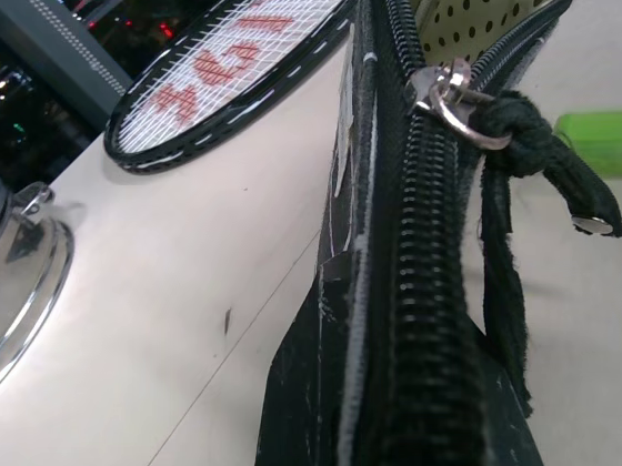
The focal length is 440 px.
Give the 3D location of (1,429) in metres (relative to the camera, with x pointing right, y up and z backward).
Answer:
(-0.180, -0.115, -0.259)

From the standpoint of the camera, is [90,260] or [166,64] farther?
[166,64]

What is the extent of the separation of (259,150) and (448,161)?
25.5 cm

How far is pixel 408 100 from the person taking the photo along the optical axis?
66mm

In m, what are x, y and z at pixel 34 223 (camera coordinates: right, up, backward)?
(-0.198, 0.007, -0.321)

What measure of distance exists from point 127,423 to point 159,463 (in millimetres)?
34

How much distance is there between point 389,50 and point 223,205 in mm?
219

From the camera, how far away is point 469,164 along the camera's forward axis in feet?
0.214

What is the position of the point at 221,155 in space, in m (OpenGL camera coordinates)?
(-0.066, 0.057, -0.329)

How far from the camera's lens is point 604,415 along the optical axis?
4.41 inches

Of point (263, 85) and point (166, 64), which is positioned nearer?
point (263, 85)

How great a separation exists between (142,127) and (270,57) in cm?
13.6

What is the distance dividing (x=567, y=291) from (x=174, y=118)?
0.337 m

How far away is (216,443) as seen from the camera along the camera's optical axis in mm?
175

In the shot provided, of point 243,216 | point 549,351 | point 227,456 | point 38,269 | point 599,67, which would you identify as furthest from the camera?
point 38,269

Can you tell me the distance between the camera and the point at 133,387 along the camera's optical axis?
8.68 inches

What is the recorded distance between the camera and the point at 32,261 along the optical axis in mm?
306

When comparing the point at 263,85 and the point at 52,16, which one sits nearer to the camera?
the point at 263,85

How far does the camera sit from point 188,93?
0.402 metres

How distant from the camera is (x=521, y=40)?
84 mm

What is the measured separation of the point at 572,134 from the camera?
172 mm

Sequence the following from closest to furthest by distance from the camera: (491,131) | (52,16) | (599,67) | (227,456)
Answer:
(491,131) < (227,456) < (599,67) < (52,16)

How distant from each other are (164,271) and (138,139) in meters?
0.172
